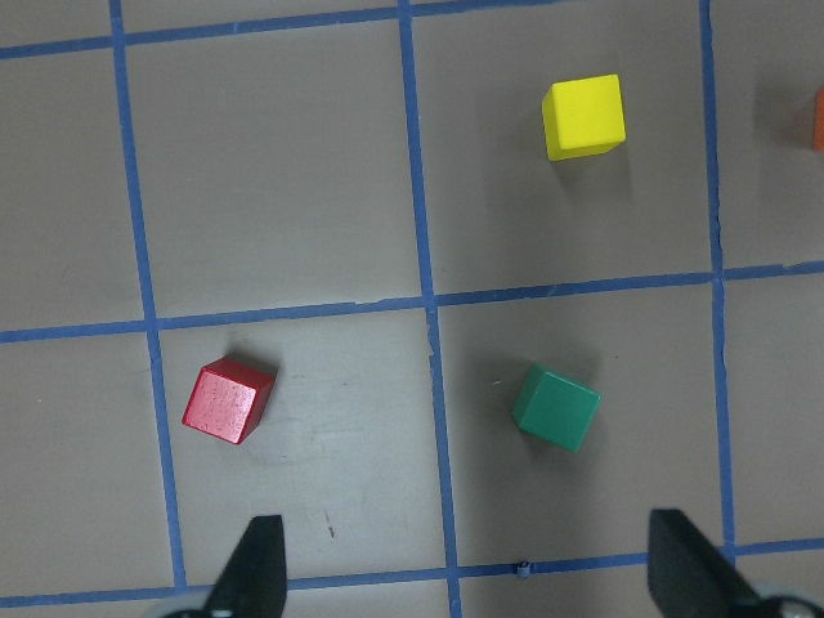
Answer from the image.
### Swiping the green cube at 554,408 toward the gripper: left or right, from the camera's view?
Left

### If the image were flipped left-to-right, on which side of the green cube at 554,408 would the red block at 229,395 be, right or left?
Right

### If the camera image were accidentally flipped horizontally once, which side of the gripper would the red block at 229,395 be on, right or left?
Right

